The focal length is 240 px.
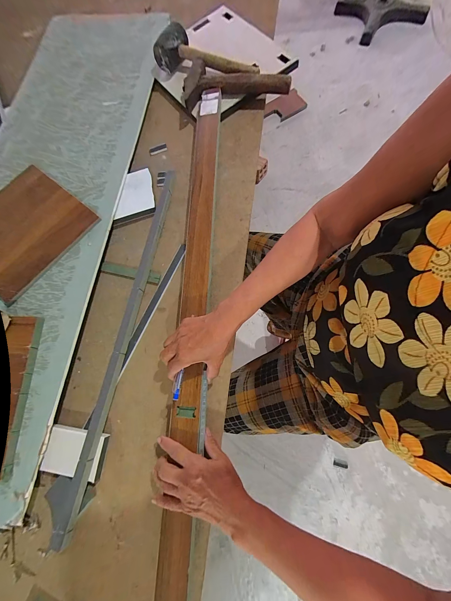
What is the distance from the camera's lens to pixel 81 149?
571 mm

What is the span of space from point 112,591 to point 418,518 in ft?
3.00

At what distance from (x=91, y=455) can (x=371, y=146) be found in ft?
5.23

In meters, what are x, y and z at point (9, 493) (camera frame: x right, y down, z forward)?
(-0.331, 0.298, 0.346)

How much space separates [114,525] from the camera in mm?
361

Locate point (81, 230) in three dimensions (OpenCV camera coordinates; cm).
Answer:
(-29.8, -14.1, 50.9)

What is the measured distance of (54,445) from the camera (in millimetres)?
384

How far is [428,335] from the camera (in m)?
0.19

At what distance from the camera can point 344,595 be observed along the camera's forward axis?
206 millimetres

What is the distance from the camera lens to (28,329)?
416 millimetres

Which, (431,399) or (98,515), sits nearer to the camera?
(431,399)

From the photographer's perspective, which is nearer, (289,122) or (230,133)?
(230,133)

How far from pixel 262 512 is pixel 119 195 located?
2.028 ft

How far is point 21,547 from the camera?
358 mm

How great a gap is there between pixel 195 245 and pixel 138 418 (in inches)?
13.30

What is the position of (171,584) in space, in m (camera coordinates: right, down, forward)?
(-0.074, 0.393, 0.296)

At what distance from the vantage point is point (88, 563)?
0.34m

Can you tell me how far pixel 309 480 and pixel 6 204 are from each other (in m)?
1.18

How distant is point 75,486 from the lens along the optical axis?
1.154ft

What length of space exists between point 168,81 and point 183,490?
0.87 metres

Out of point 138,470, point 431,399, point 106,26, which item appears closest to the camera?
point 431,399

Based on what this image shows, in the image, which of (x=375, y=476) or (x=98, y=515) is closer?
(x=98, y=515)

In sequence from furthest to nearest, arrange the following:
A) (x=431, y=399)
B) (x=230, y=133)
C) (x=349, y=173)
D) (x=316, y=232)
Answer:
(x=349, y=173) → (x=230, y=133) → (x=316, y=232) → (x=431, y=399)
